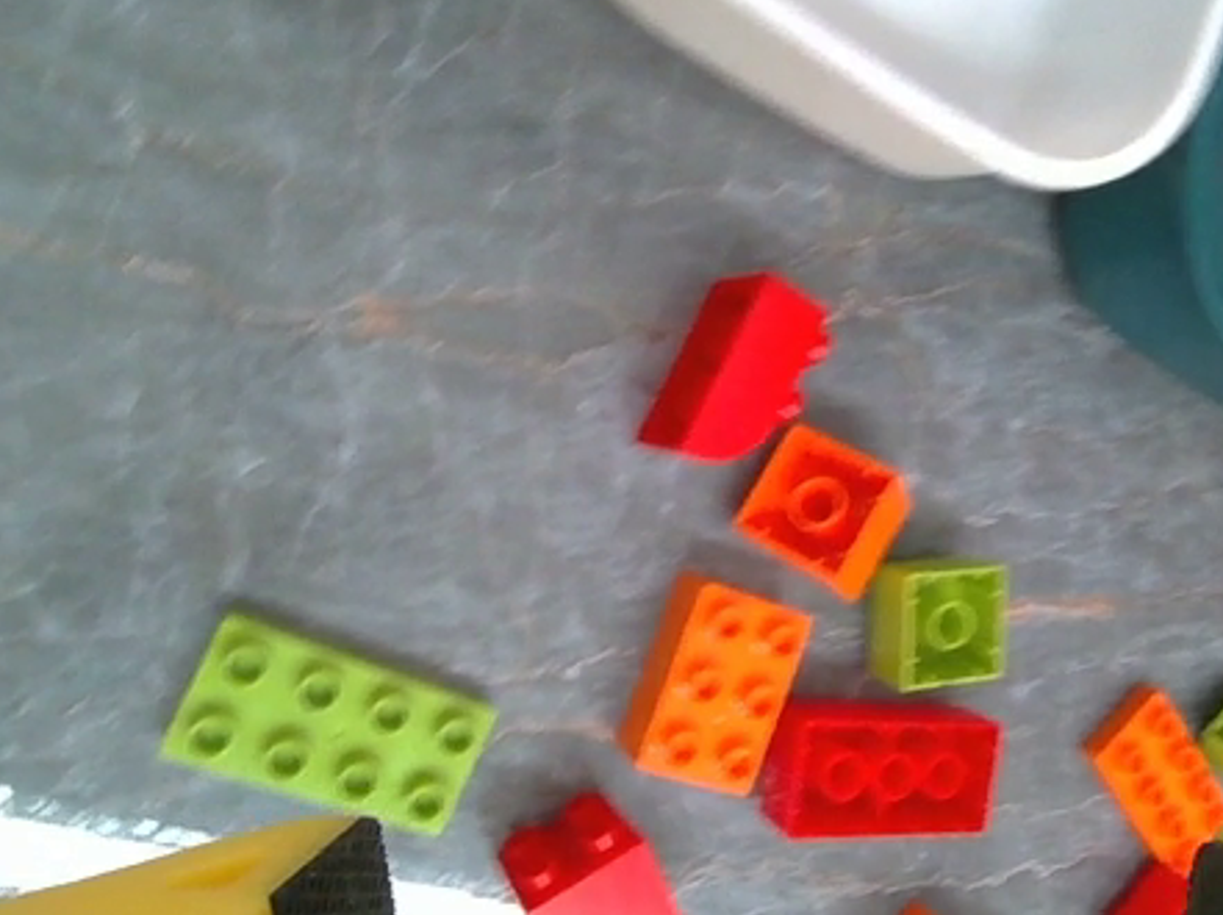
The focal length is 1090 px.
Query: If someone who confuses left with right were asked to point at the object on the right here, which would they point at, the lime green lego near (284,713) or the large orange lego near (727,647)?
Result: The lime green lego
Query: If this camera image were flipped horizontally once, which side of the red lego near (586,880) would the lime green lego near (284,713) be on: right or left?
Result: Right
